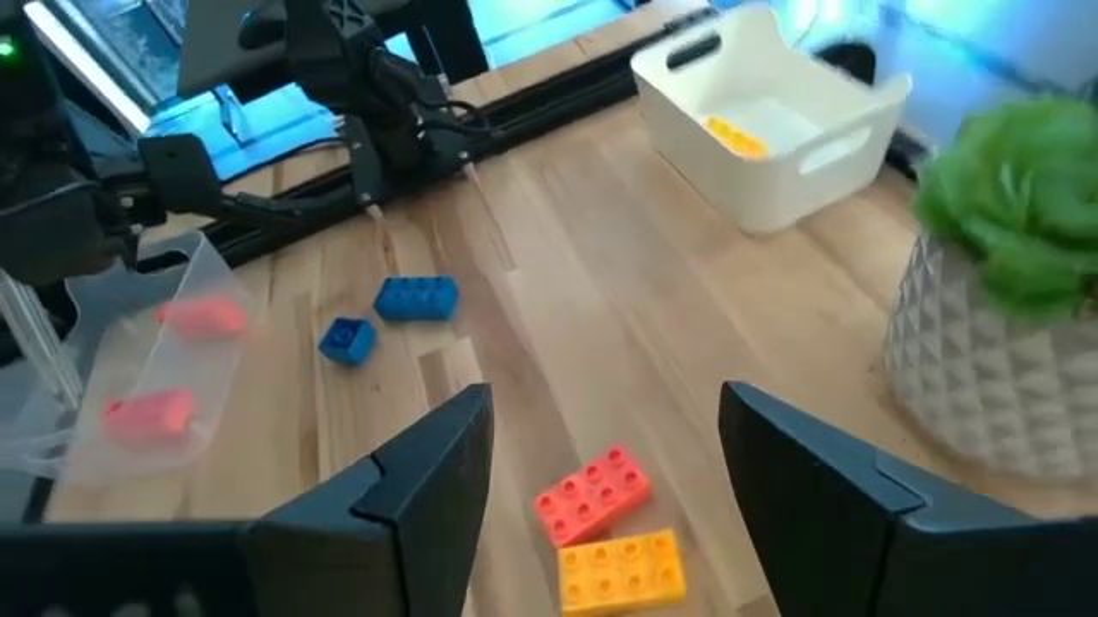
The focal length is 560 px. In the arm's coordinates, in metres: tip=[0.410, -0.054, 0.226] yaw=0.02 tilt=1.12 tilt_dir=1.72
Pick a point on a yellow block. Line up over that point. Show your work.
Yellow block: pixel (621, 566)
Spot straight below the gripper: below the image
Offset right in the image ≈ -0.032 m
Offset up in the image ≈ 0.037 m
Image right, in the arm's axes = (cos(yaw), sin(yaw)) = (cos(0.02), sin(0.02)) = (1.000, 0.020)
Image up, in the arm's axes = (-sin(yaw), cos(yaw)) = (-0.020, 1.000)
Move = offset right × image right + offset up × image up = -0.032 × (1.000, 0.020) + 0.037 × (-0.020, 1.000) = (-0.033, 0.036) m
Target = tip + move = (0.410, -0.054) + (-0.033, 0.036) = (0.377, -0.018) m
Distance to move = √((-0.033)² + 0.036²) = 0.049 m
Lined up already (within 0.02 m)? 0.049 ≥ 0.02, so no
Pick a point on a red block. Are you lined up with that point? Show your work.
Red block: pixel (592, 489)
Spot straight below the gripper: below the image
Offset right in the image ≈ -0.045 m
Offset up in the image ≈ 0.080 m
Image right, in the arm's axes = (cos(yaw), sin(yaw)) = (cos(0.02), sin(0.02)) = (1.000, 0.020)
Image up, in the arm's axes = (-sin(yaw), cos(yaw)) = (-0.020, 1.000)
Move = offset right × image right + offset up × image up = -0.045 × (1.000, 0.020) + 0.080 × (-0.020, 1.000) = (-0.047, 0.079) m
Target = tip + move = (0.410, -0.054) + (-0.047, 0.079) = (0.363, 0.025) m
Distance to move = √((-0.047)² + 0.079²) = 0.092 m
Lined up (within 0.02 m)? 0.092 ≥ 0.02, so no
